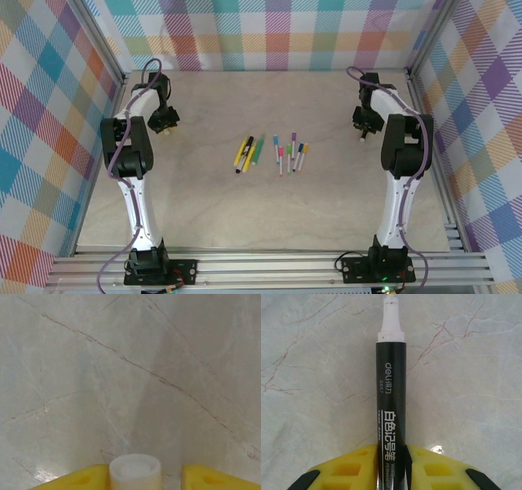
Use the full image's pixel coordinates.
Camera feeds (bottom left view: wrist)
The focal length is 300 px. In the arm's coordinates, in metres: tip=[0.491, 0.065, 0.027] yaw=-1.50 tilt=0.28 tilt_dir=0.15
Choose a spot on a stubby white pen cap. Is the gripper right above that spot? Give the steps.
Stubby white pen cap: pixel (135, 488)
Going straight down, the gripper lands at: (146, 480)
Error right in the image ≈ -0.002 m
Error up in the image ≈ 0.007 m (measured parallel to the ground, though from here the point appears below the landing spot)
Image right, in the arm's axes = (cos(yaw), sin(yaw)) = (cos(-1.50), sin(-1.50)) = (0.071, -0.997)
Image up, in the arm's axes = (-sin(yaw), cos(yaw)) = (0.997, 0.071)
Move = error right × image right + error up × image up = -0.002 × (0.071, -0.997) + 0.007 × (0.997, 0.071) = (0.007, 0.002) m
Target = tip + move = (0.491, 0.065) + (0.007, 0.002) = (0.498, 0.067) m
Length of the move = √(0.007² + 0.002²) = 0.007 m
Lined up (within 0.02 m)? 0.007 < 0.02, so yes
